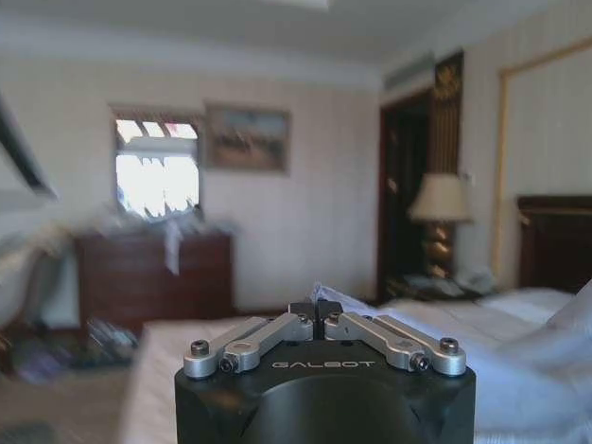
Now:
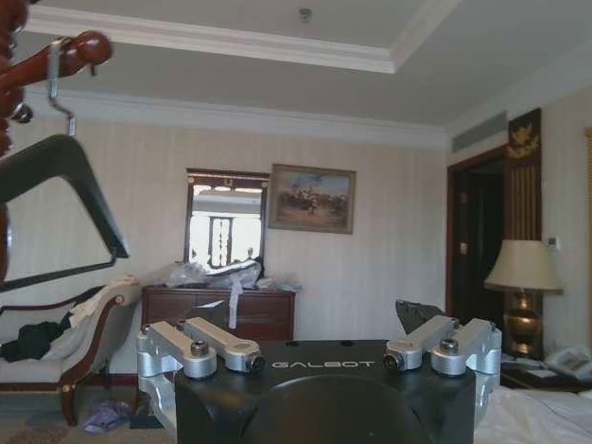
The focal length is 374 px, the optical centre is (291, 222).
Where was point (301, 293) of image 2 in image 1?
[241, 235]
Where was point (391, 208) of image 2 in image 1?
[326, 148]
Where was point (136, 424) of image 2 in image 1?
[80, 369]
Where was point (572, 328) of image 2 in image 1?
[478, 251]
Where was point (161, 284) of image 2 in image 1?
[95, 235]
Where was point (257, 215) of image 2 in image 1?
[189, 153]
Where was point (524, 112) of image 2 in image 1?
[449, 53]
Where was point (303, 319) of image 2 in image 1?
[243, 260]
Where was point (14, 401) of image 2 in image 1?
out of view
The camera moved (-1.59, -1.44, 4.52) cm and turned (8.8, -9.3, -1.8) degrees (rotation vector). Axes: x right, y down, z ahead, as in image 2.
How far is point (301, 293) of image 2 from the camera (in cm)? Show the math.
Match in image 1: (241, 235)
Lens distortion: small
Without the rotation = (241, 235) rotated by (-8.8, 9.3, 1.8) degrees = (300, 292)
Disparity in x = 300 - 301 = -1 px, too small to triangulate
Depth by eye ≈ 349.5 cm
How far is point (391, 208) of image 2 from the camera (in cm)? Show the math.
Match in image 1: (326, 148)
Lens distortion: small
Without the rotation = (326, 148) rotated by (-8.8, 9.3, 1.8) degrees = (389, 207)
Disparity in x = 389 - 391 = -2 px, too small to triangulate
Depth by eye ≈ 369.1 cm
